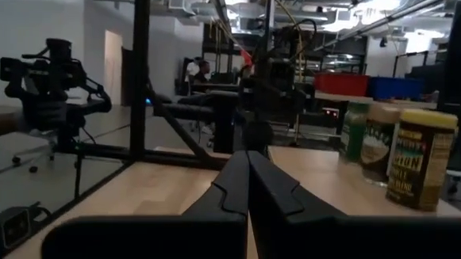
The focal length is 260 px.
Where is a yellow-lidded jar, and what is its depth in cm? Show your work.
Position in the image: (424, 139)
Opposite edges: (411, 207), (430, 111)
Apparent size = √((430 - 411)² + (207 - 111)²) = 98 px
Physical size ≈ 10.9 cm
Depth = focal length × physical size / apparent size = 260 × 10.9 / 98 = 28.9 cm
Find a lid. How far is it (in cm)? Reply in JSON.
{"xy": [420, 116], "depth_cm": 27.6}
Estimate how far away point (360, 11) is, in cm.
501.6
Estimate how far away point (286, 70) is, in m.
0.623
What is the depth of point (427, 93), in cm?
282.3
